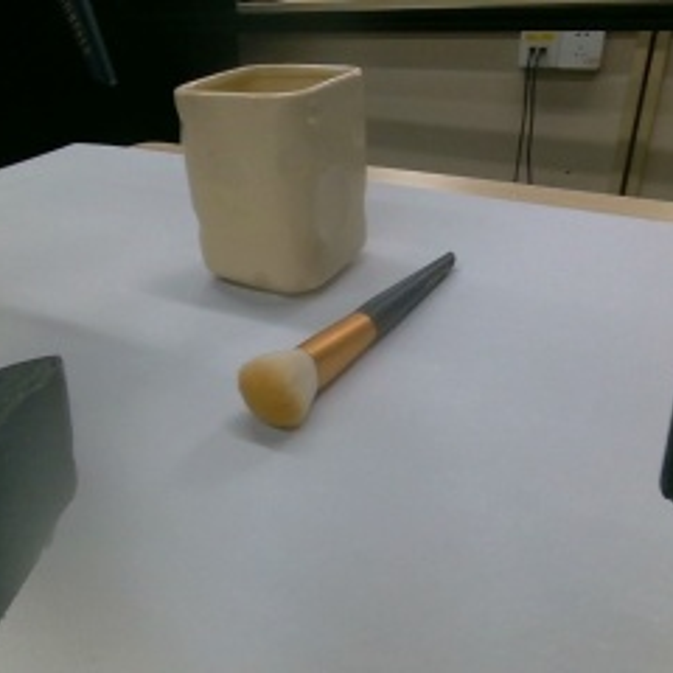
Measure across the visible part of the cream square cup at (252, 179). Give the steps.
Actual span ≈ 9.4 cm
Edge pixels: (189, 182), (363, 176)
Apparent span = √((363 - 189)² + (182 - 176)²) = 174 px
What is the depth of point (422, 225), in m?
0.415
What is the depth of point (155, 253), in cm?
40.6
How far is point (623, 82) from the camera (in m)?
1.311
